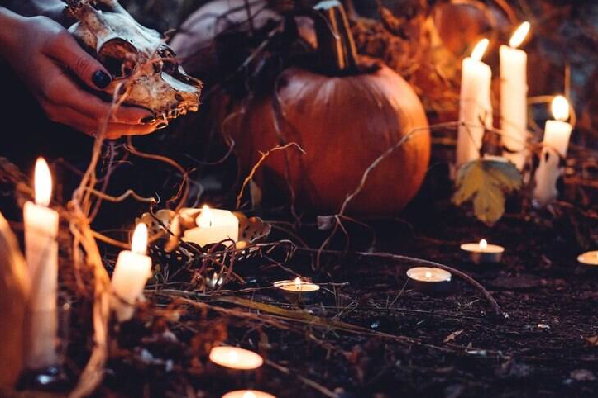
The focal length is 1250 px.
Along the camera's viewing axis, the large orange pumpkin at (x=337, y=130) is 1.45 metres out.
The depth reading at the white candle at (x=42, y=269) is 0.93 metres.
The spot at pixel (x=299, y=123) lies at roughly 1.47 metres from the camera.
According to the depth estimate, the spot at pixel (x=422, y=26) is 1.70 metres from the camera.
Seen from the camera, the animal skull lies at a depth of 1.17 metres.
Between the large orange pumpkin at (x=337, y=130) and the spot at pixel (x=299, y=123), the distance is 0.05 metres.
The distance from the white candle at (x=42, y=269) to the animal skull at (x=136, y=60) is 0.30 metres.
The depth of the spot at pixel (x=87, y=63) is 1.17 metres.
